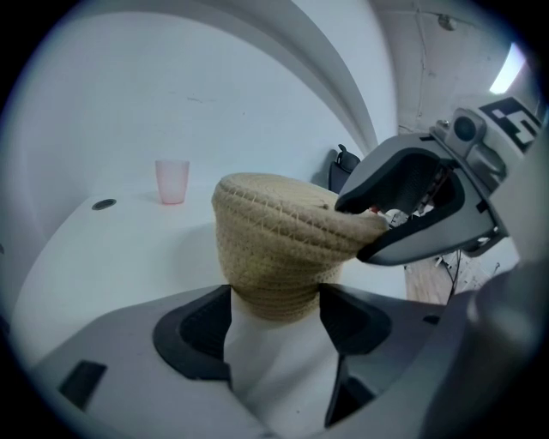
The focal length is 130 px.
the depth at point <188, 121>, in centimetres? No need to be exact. 29 centimetres
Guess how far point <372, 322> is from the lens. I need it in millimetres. 34 millimetres
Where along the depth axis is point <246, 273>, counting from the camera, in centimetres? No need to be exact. 7 centimetres
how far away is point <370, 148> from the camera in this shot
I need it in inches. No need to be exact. 58 inches
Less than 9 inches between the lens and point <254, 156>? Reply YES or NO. NO
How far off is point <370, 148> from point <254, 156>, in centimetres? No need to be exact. 189 centimetres
